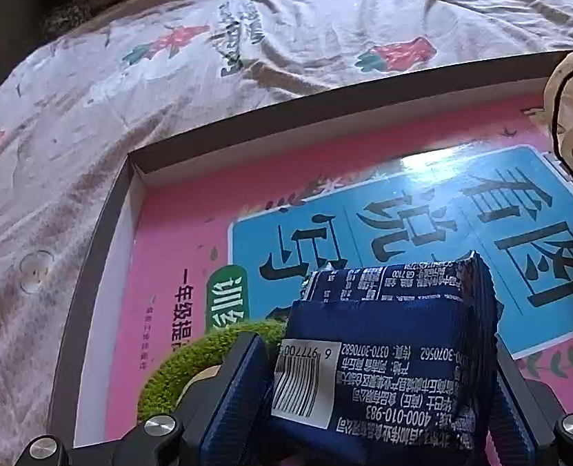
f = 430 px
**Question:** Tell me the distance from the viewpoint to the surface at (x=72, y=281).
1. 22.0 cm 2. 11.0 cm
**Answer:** 1.

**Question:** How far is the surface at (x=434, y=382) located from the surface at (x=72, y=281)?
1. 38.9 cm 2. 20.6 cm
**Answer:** 2.

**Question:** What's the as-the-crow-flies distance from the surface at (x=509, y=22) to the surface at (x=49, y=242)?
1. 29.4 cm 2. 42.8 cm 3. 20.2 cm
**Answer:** 2.

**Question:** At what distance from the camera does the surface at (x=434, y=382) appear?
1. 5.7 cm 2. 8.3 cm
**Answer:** 2.

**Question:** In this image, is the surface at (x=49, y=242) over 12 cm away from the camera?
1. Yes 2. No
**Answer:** 1.

